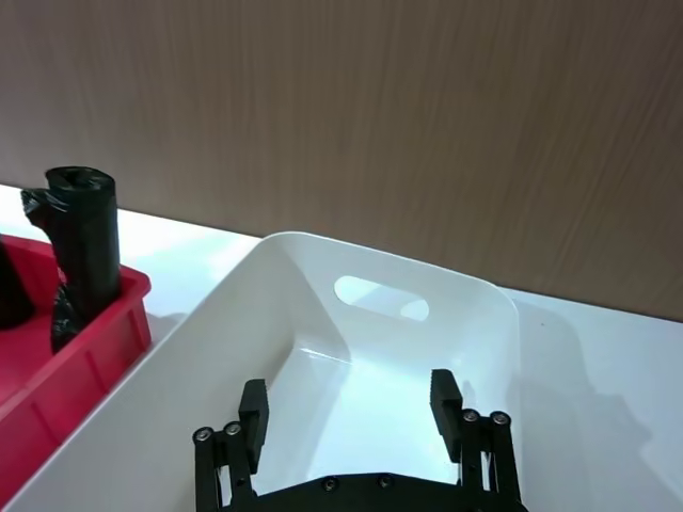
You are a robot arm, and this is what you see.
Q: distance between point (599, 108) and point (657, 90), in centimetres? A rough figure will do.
I get 4 centimetres.
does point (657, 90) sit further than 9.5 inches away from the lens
Yes
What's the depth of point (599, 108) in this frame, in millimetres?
Point (599, 108) sits about 367 millimetres away.
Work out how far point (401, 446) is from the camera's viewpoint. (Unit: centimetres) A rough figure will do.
32 centimetres or so.
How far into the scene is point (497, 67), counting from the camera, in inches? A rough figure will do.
Around 14 inches.
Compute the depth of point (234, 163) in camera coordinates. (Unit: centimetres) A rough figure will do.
Its depth is about 49 centimetres.
